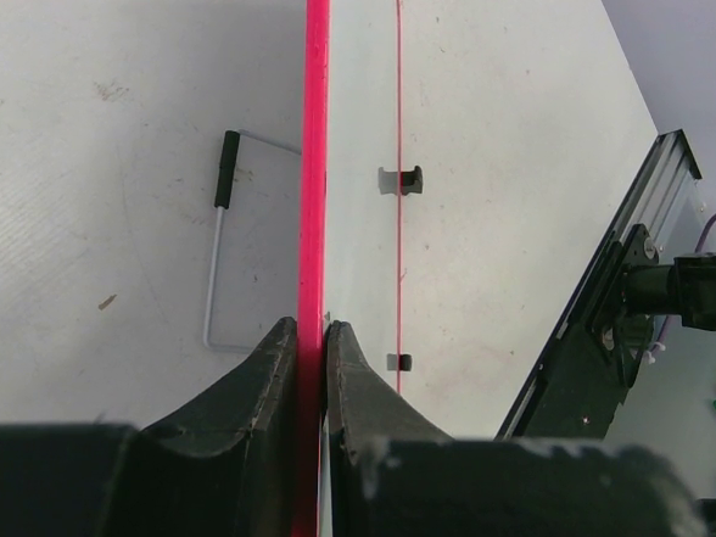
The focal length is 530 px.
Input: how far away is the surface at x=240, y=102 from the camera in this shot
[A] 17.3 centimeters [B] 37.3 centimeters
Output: B
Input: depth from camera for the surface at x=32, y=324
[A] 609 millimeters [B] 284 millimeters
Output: B
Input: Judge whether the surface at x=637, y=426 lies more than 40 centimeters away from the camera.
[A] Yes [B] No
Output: A
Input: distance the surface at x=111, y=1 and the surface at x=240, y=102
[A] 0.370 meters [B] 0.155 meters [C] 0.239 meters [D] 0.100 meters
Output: D
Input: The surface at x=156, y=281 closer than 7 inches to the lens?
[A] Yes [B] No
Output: B
